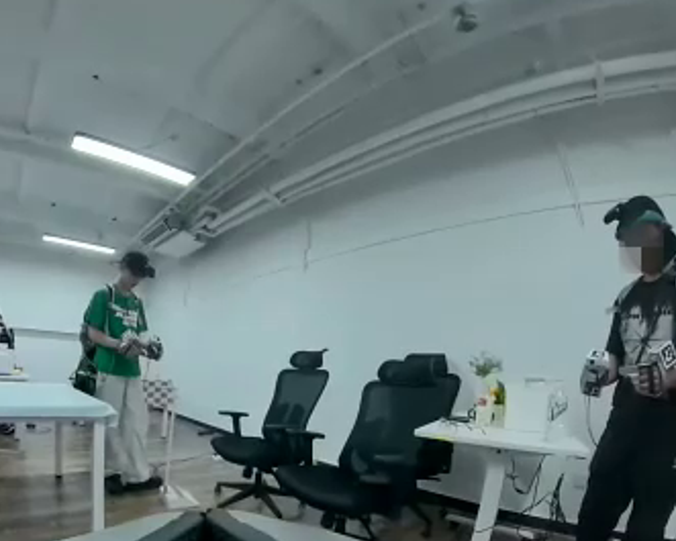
(1) Need depth of the spot at pixel (301,266) from the camera. Use m. Leave out the unit.
Solution: 3.60
(2) How far does the camera sit from the spot at pixel (137,82) in m? Leave out the unit.
Solution: 2.58
(3) I want to know how far the spot at pixel (340,154) is from the camera. Use m. Leave out the unit.
Solution: 2.85
(4) does the camera sit more than 2 m from the spot at pixel (458,339)
Yes or no?
Solution: yes
(5) Which sits further from the lens, the spot at pixel (94,470) or the spot at pixel (170,113)?
Solution: spot at pixel (170,113)
(6) Guess how far the spot at pixel (342,407) is from the lens. Use m. Leave out the unit.
Solution: 2.84
(7) Kindly provide the distance between the spot at pixel (458,339) and the spot at pixel (340,154). Use m. Leave out the unit.
Solution: 1.79
